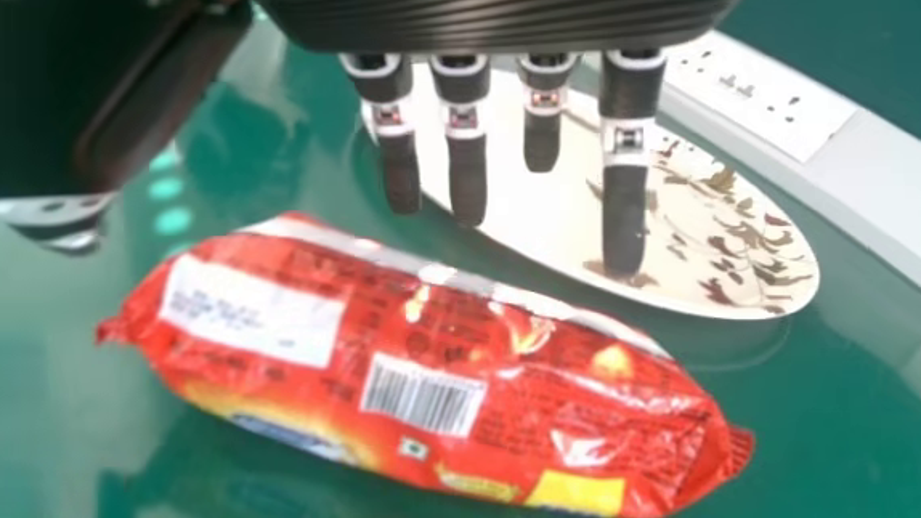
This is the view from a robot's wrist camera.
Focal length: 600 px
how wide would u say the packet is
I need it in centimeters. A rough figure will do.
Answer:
5 centimeters
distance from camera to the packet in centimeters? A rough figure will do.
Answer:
13 centimeters
